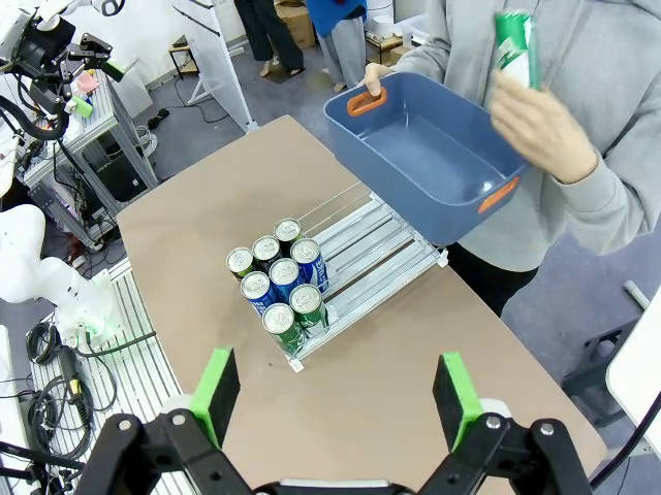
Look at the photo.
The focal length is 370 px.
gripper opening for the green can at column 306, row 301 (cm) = 4.9
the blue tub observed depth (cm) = 59.7
